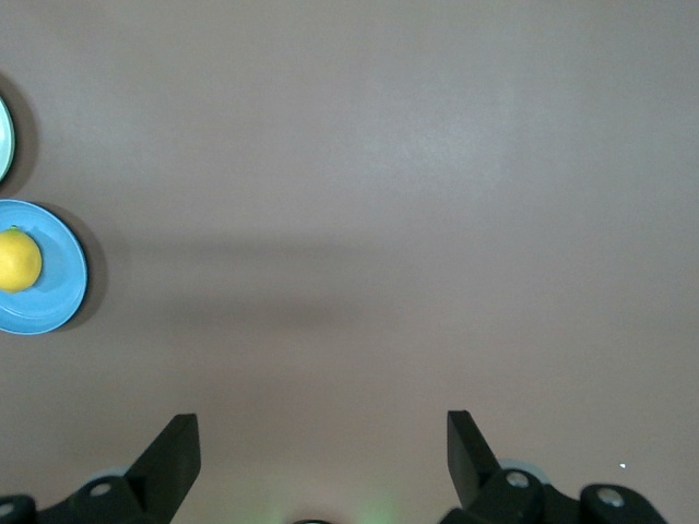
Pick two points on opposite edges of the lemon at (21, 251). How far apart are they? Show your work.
Real size ≈ 8.4 cm
Edge pixels: (21, 230), (21, 290)
Size in pixels = 290 - 230 = 60 px
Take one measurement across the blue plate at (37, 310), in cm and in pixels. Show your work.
Real size ≈ 18.3 cm
Edge pixels: (43, 209), (43, 332)
Size in pixels = 332 - 209 = 123 px
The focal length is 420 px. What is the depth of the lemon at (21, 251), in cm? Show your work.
Distance from the camera = focal length * real size / size in pixels = 420 * 8.4 / 60 = 58.8 cm
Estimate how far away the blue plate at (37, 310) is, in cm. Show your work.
Distance from the camera = focal length * real size / size in pixels = 420 * 18.3 / 123 = 62.5 cm
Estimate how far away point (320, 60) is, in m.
0.56
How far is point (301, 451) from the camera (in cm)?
66.1
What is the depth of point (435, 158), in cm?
57.2
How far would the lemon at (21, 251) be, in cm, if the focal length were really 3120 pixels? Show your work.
Distance from the camera = focal length * real size / size in pixels = 3120 * 8.4 / 60 = 436.8 cm
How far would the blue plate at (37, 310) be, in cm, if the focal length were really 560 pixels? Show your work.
Distance from the camera = focal length * real size / size in pixels = 560 * 18.3 / 123 = 83.3 cm
